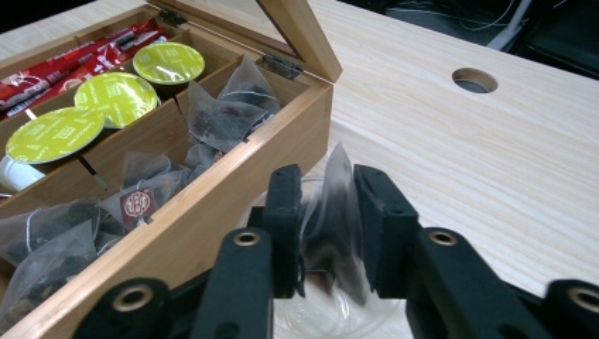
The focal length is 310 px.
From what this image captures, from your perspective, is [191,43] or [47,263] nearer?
[47,263]

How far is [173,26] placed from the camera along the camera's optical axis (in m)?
0.282

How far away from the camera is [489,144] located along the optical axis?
28.9 cm

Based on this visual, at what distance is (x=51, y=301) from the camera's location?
0.127m

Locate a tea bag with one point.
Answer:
(332, 228)

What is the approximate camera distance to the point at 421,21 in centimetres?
177.6

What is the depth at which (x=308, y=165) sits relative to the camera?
26.2 centimetres

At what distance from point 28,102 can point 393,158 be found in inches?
11.49

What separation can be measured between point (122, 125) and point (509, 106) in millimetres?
366

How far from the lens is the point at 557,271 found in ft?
0.695

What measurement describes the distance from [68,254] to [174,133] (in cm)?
10.7

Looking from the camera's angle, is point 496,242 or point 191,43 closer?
point 496,242

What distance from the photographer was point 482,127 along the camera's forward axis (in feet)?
0.997

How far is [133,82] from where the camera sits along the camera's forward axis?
0.764ft

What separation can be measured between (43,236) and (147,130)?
0.084 m

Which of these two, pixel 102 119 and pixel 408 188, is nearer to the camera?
pixel 102 119

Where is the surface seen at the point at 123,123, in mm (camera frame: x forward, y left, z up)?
(213, 122, 32)

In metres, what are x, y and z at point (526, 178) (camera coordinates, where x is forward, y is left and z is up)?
(0.264, -0.197, -0.008)
